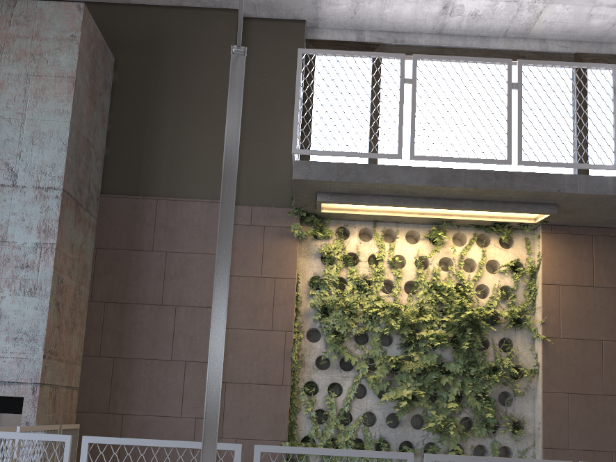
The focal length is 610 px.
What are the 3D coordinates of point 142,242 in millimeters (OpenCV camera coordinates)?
(-1533, 108, 5723)

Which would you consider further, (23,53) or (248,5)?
(248,5)

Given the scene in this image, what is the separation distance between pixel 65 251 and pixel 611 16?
5.51 metres

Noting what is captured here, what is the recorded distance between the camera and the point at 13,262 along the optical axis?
191 inches

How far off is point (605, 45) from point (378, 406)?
172 inches

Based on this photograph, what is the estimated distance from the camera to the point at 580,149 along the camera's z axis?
20.5 ft

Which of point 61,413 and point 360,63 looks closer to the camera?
point 61,413

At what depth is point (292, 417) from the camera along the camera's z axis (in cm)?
545

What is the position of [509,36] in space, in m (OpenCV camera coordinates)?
(2.07, -1.97, 6.60)

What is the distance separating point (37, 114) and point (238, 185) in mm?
1812

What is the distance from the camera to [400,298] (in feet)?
19.1

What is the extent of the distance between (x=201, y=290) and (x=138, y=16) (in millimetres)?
2841

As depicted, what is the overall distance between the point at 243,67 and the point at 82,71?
325cm

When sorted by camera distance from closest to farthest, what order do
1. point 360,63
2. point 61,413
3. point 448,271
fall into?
point 61,413, point 448,271, point 360,63

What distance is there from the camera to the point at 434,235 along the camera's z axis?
5.83 metres

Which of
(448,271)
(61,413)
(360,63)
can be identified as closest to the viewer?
(61,413)

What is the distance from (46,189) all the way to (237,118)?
2.98m

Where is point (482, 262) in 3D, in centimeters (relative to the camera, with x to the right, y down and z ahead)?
(169, 30, 590)

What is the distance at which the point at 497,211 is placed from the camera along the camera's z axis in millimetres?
5346

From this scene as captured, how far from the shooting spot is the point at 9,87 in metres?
5.28

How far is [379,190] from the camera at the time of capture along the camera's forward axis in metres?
5.25

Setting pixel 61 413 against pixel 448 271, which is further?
pixel 448 271

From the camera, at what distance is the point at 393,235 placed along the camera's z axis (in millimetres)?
6136
